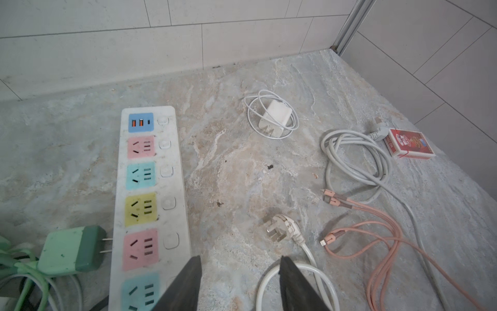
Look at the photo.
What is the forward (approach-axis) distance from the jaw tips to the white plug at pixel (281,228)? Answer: 0.114 metres
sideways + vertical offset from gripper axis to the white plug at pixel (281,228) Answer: Right 0.058 metres, down 0.091 metres
